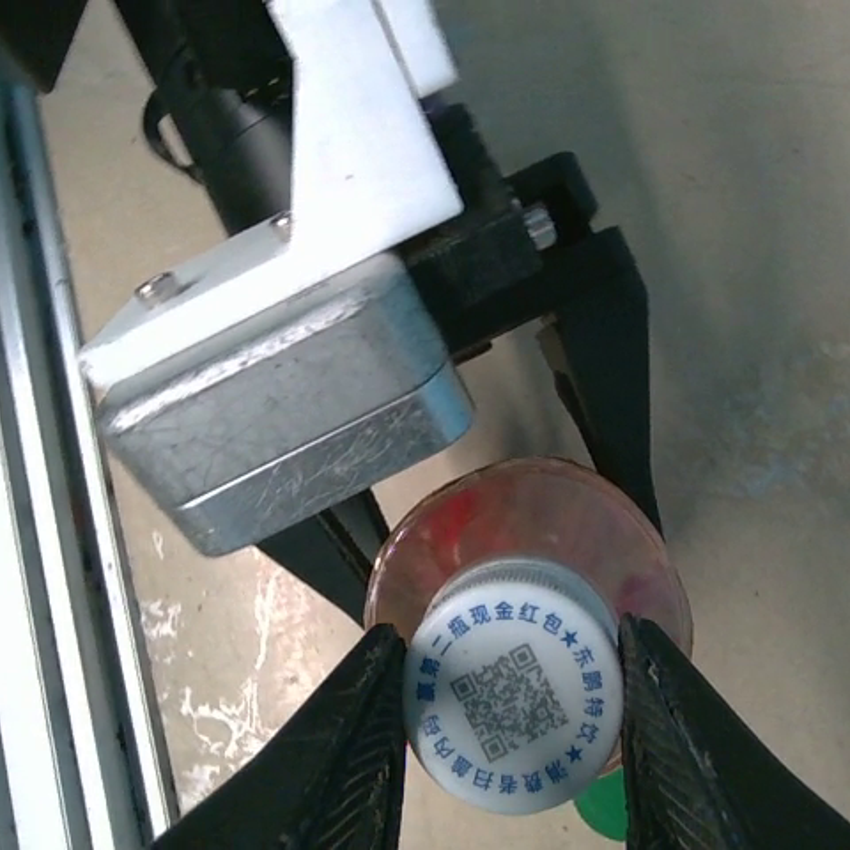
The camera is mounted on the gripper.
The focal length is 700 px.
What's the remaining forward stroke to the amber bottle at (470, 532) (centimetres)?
3.9 cm
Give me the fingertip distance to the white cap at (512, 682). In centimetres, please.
0.7 cm
